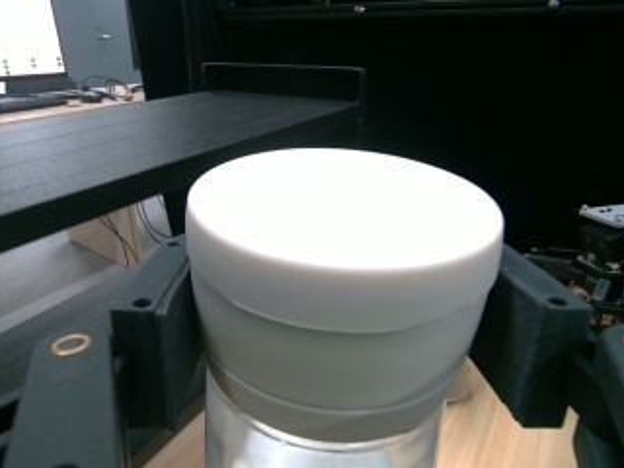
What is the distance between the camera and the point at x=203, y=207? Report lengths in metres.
0.071 metres
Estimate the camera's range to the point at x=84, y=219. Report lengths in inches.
7.2 inches
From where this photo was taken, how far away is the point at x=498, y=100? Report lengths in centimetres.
110.5 centimetres
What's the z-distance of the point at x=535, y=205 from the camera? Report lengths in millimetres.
1149 millimetres
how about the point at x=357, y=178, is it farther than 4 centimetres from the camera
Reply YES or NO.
YES
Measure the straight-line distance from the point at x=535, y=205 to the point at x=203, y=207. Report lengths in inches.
48.7 inches
